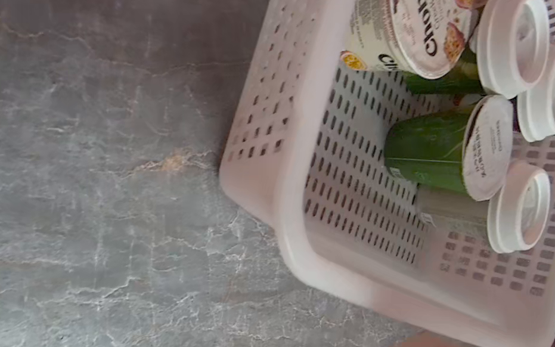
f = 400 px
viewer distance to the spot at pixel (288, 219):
6.6 in
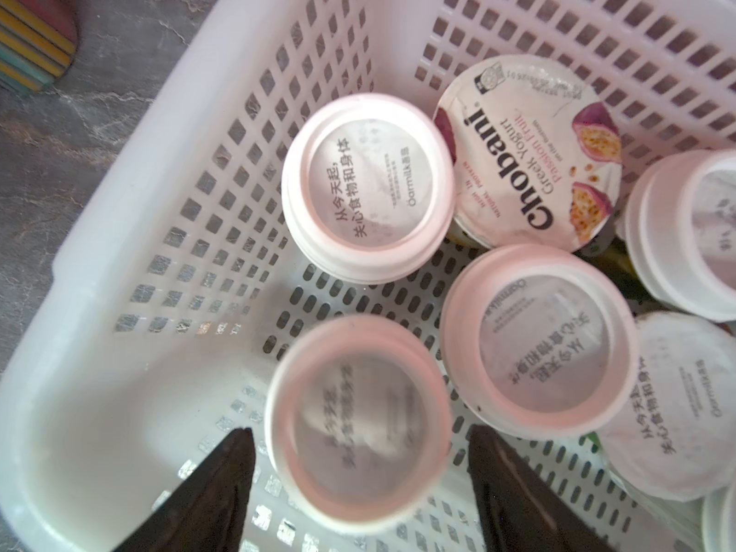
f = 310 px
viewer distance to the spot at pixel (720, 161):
5.3 in
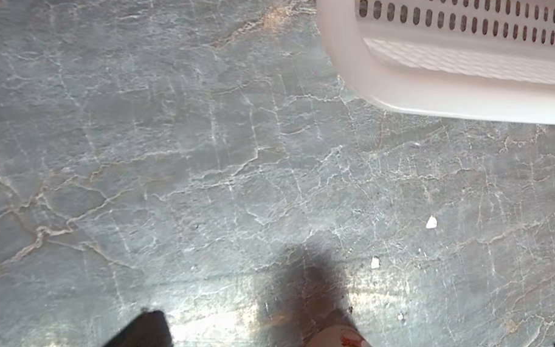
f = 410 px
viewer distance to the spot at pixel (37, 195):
9.0 in
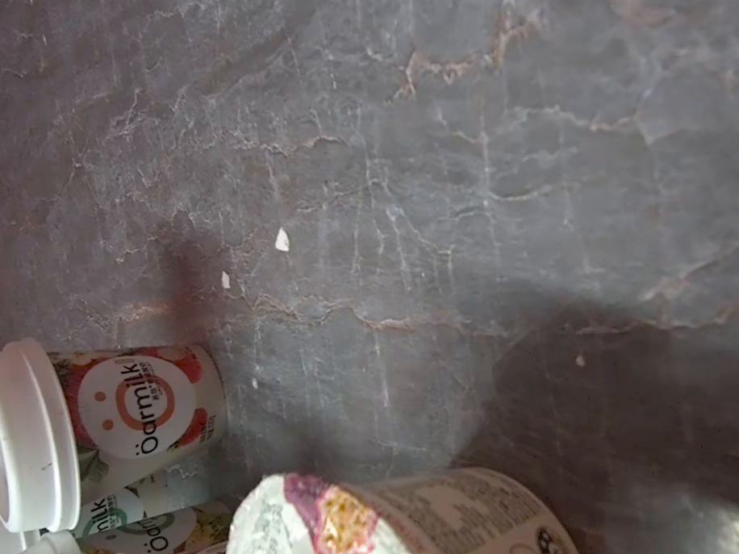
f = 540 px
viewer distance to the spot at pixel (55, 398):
8.5 in
